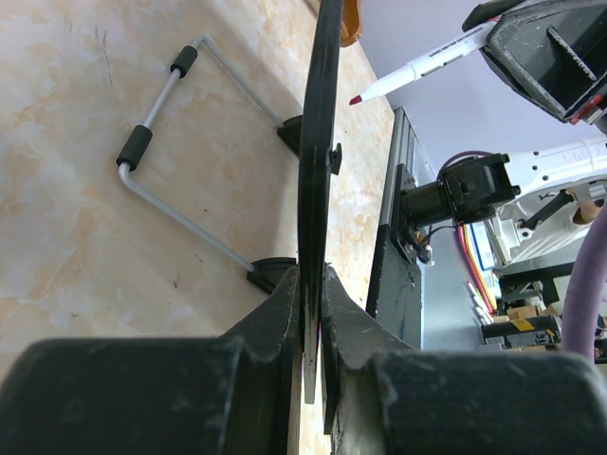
The distance separating the marker at [472, 40] from the fingertips is one hundred forty-four millimetres.
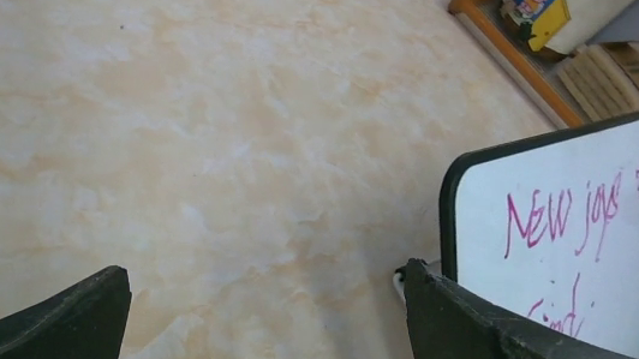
The distance separating the whiteboard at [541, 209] from the fingertips is one hundred seventy-three millimetres.
